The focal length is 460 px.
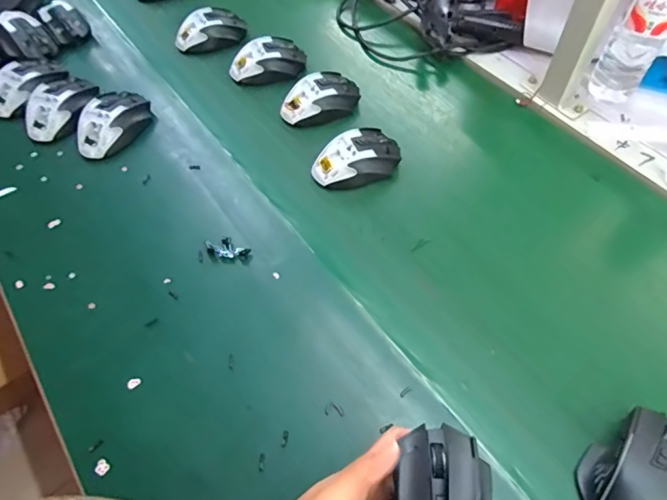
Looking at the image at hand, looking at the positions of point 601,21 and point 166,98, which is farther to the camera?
point 166,98

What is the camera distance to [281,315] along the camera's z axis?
0.493 meters

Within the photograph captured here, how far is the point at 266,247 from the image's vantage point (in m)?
0.541

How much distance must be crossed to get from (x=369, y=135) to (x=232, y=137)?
244mm

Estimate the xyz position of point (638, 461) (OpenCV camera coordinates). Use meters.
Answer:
(0.250, 0.173, 0.371)

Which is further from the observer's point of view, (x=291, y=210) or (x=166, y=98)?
(x=166, y=98)

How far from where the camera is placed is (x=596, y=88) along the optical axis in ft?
2.198

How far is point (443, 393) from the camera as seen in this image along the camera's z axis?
1.465ft

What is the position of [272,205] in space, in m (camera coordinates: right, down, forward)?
(-0.076, -0.055, 0.583)

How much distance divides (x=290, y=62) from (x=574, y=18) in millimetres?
395

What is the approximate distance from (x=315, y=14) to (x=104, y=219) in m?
0.632

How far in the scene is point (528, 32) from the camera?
700mm

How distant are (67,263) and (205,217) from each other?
0.526 ft

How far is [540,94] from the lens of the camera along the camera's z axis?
2.162ft

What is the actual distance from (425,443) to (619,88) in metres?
0.610

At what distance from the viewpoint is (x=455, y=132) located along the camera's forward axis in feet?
2.125

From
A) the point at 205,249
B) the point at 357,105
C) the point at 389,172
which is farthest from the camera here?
the point at 357,105

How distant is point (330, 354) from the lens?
0.465 m

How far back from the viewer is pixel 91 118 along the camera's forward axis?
0.622 meters

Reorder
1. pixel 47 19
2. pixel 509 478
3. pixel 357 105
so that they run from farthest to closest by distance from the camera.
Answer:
pixel 47 19 → pixel 357 105 → pixel 509 478

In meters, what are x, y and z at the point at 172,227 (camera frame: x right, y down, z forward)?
(-0.191, -0.027, 0.558)

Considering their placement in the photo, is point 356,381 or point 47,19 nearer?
point 356,381

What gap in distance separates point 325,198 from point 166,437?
0.321 m
